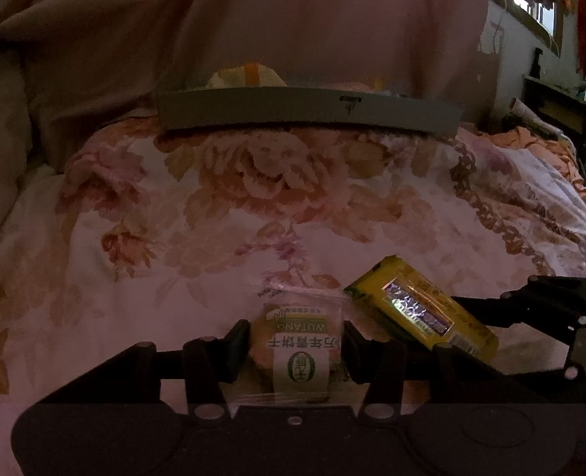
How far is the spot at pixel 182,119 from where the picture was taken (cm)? approx. 24 cm
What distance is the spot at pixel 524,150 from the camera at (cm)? approx. 53 cm
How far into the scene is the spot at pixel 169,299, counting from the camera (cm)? approx. 17 cm
